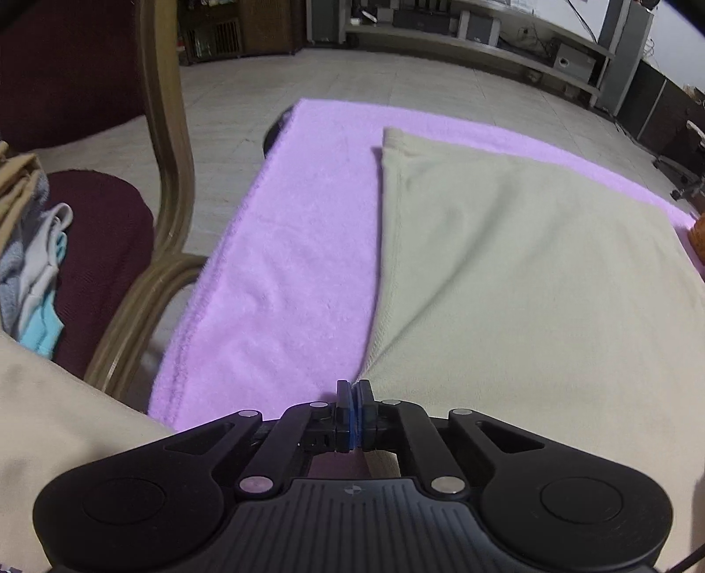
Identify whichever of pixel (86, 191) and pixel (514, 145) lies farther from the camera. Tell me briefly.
Pixel (514, 145) is further away.
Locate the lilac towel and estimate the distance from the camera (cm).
(272, 264), 21.7 centimeters
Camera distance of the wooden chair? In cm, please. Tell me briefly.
Looks like 22.2 centimeters.
